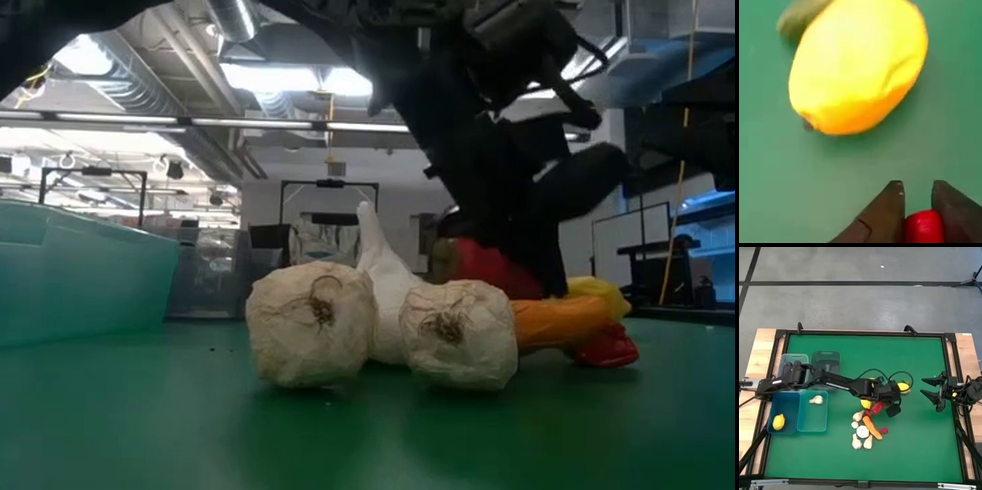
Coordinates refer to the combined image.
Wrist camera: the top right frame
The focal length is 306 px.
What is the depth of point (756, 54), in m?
0.156
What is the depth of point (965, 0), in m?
0.173
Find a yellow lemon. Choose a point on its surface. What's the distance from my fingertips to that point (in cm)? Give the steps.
Where the fingertips would meet: pixel (915, 196), depth ≈ 11.0 cm
Yellow lemon: pixel (858, 59), depth ≈ 10.6 cm
Ahead = object depth - fingertip depth = 10.6 - 11.0 = -0.4 cm
Right of the fingertips ≈ -2.0 cm
Down from the fingertips ≈ -4.8 cm
Distance = sqrt(ahead^2 + right^2 + down^2) = sqrt((-0.4)^2 + (-2.0)^2 + (-4.8)^2) = 5.2 cm
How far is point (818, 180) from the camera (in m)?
0.137
